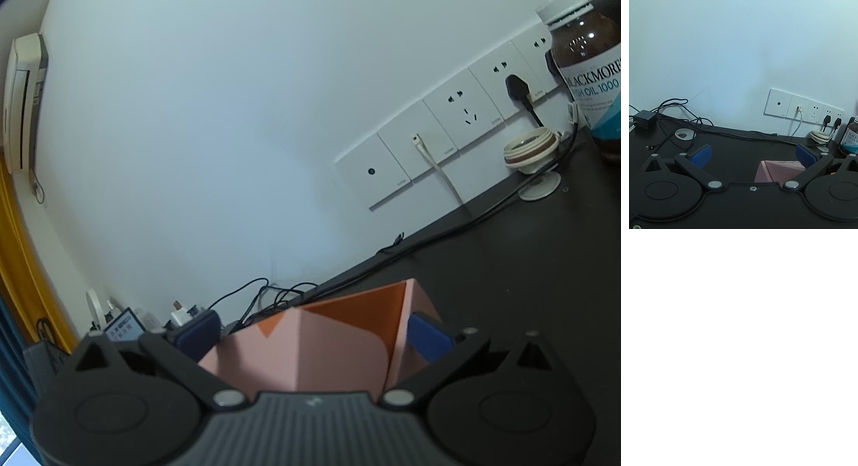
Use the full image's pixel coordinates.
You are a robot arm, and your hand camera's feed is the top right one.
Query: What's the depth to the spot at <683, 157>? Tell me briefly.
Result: About 8.9 cm from the camera.
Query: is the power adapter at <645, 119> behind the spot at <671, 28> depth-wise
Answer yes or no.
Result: No
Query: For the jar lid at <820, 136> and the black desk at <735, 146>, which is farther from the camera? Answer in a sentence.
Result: The jar lid is deeper.
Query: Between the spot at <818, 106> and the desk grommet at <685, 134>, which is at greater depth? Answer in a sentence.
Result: The spot at <818, 106>, it's more distant.
